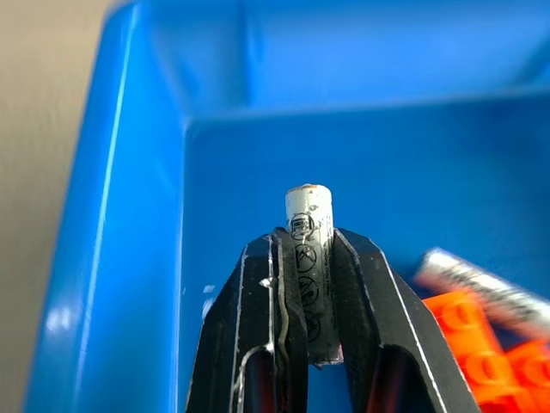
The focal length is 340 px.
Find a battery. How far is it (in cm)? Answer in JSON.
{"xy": [310, 227], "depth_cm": 9.2}
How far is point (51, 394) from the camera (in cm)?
6.5
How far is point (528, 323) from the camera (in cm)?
11.0
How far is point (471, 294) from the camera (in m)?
0.114
